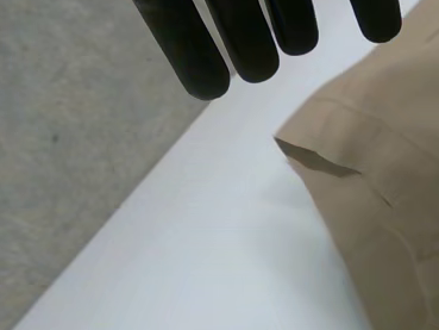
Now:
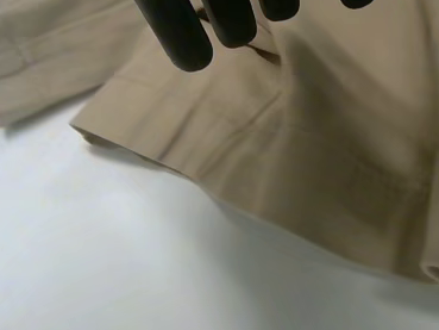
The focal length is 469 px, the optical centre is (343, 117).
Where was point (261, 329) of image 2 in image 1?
out of view
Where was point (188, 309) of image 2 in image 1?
out of view
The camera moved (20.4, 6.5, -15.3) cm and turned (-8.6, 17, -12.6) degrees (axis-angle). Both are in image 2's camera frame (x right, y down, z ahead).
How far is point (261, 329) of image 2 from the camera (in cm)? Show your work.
Same point in image 1: out of view, so can't triangulate
Depth by eye ≈ 17.9 cm
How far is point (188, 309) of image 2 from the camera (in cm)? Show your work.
Same point in image 1: out of view, so can't triangulate
Depth by eye ≈ 18.9 cm
